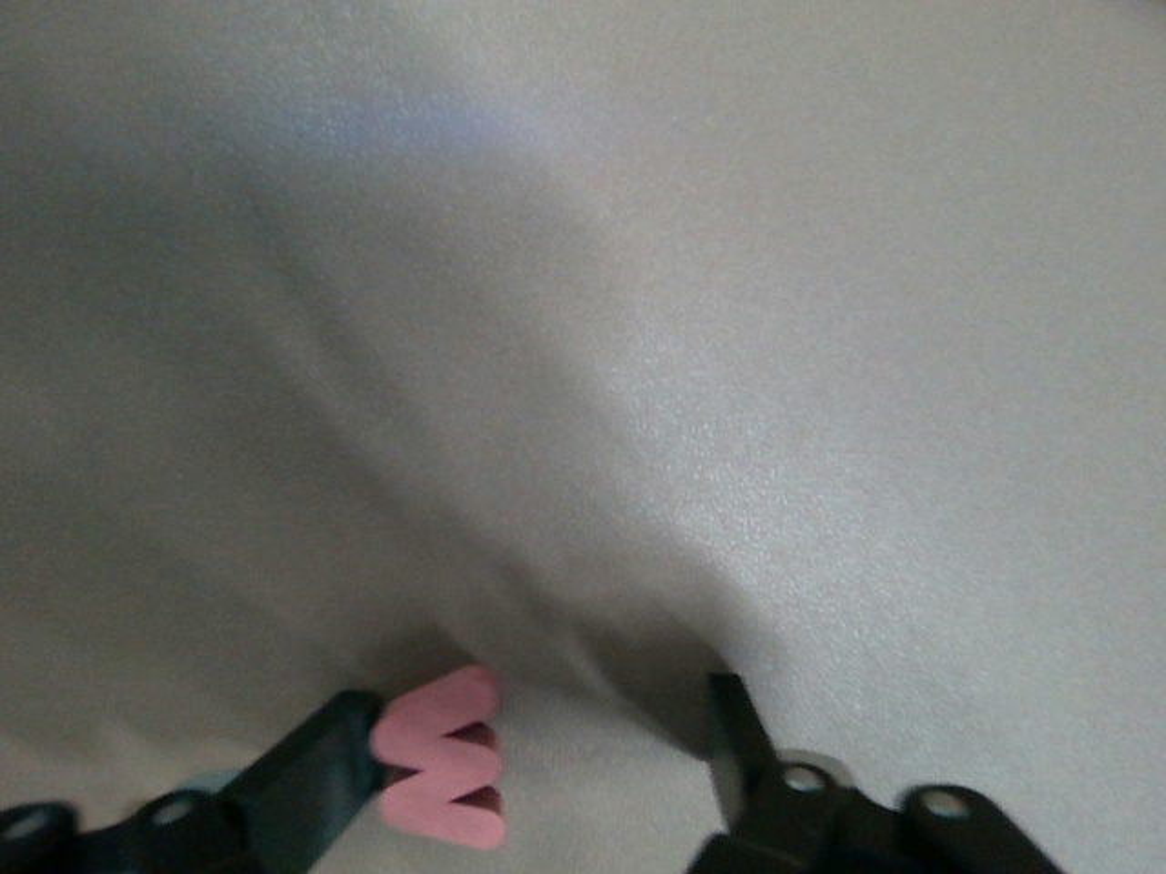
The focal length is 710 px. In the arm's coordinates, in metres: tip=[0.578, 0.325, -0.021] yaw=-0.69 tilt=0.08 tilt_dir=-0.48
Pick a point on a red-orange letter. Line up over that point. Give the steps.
Red-orange letter: pixel (443, 760)
Spot straight below the gripper: (540, 696)
Offset right in the image ≈ -0.019 m
Offset up in the image ≈ -0.002 m
Image right, in the arm's axes = (cos(yaw), sin(yaw)) = (cos(-0.69), sin(-0.69)) = (0.771, -0.637)
Image up, in the arm's axes = (-sin(yaw), cos(yaw)) = (0.637, 0.771)
Move = offset right · image right + offset up · image up = -0.019 · (0.771, -0.637) + (-0.002) · (0.637, 0.771) = (-0.016, 0.011) m
New position = tip + move = (0.578, 0.325) + (-0.016, 0.011) = (0.562, 0.336) m
Distance to move = √((-0.016)² + 0.011²) = 0.019 m
Lined up before moving (within 0.02 m)? 0.019 < 0.02, so yes
